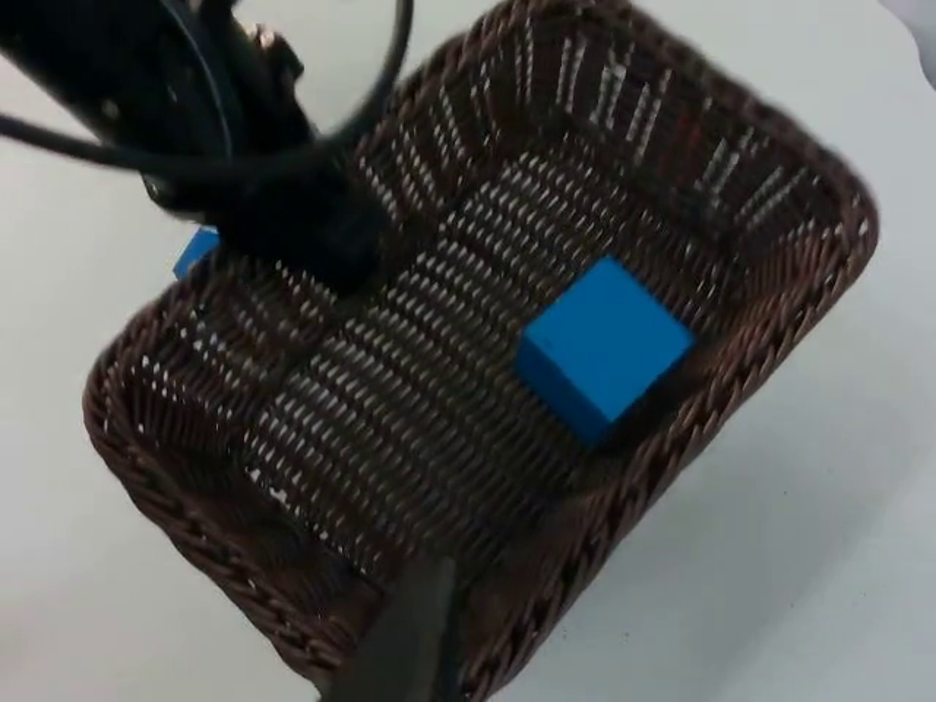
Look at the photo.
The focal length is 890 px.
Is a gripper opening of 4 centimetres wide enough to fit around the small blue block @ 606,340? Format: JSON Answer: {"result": false}
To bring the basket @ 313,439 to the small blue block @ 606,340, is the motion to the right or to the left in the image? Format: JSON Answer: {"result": "right"}
